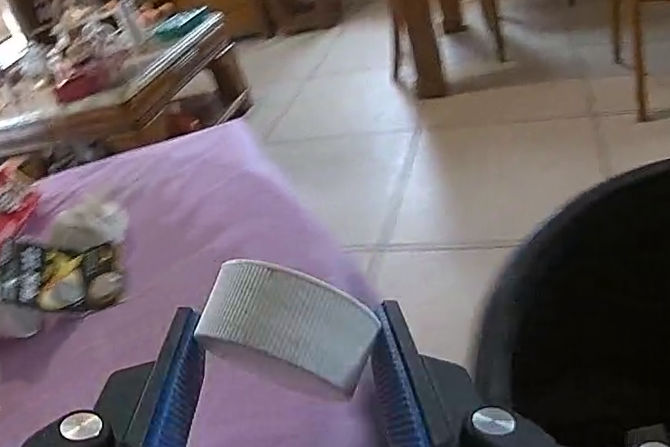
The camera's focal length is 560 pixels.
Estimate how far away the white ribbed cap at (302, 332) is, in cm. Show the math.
Actual span ≈ 3.4 cm
Edge pixels: (210, 296), (370, 359)
Apparent span = sqrt((370 - 210)^2 + (359 - 296)^2) = 172 px
Depth = focal length * actual span / apparent span = 560 * 3.4 / 172 = 11.1 cm
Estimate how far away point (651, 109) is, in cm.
149.0
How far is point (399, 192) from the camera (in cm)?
160.0
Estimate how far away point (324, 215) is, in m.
1.627
